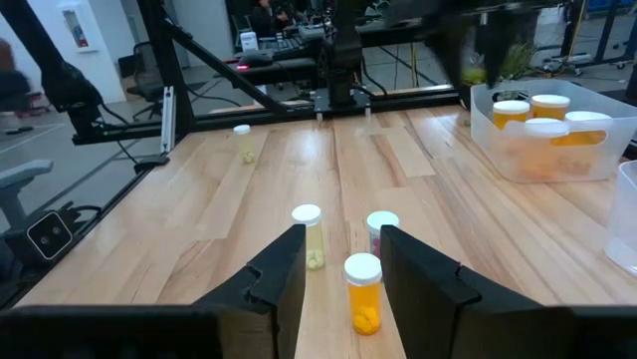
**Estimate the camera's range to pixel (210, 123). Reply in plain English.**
Pixel (210, 123) has a depth from the camera of 72.2 centimeters.

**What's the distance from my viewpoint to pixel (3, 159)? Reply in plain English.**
The camera sees pixel (3, 159) at a depth of 283.2 centimeters.

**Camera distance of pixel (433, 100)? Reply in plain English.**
The distance between the lens and pixel (433, 100) is 70.5 centimeters.

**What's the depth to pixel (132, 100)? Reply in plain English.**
Along the camera's viewing axis, pixel (132, 100) is 372.1 centimeters out.

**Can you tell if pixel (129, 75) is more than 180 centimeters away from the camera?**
yes

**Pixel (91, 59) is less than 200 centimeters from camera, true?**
no

